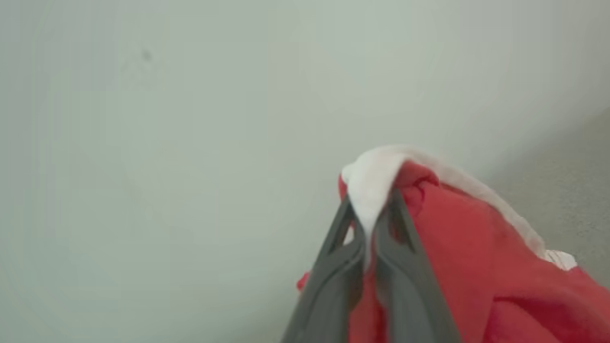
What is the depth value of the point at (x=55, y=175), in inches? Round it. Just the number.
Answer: 16
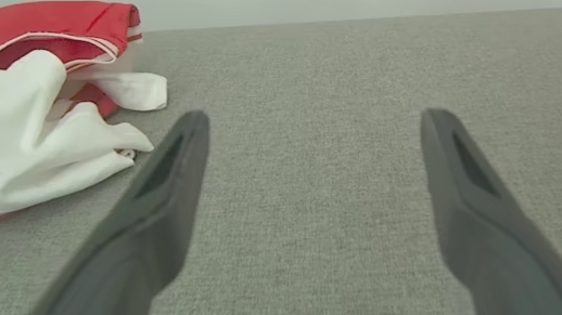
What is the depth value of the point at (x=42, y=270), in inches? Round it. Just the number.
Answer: 10
